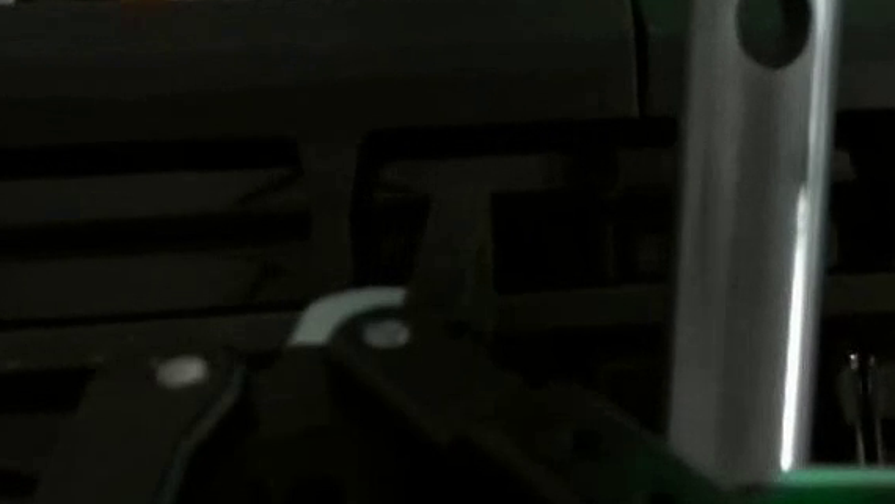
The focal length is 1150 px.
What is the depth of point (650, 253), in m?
0.286
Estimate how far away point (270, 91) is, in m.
0.267
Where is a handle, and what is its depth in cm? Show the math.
Location: (754, 223)
Edge pixels: (678, 184), (827, 191)
Apparent span = √((827 − 678)² + (191 − 184)²) = 149 px
Real span ≈ 2.2 cm
Depth = focal length × real span ÷ apparent span = 1150 × 2.2 ÷ 149 = 17.0 cm
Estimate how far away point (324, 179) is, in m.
0.268
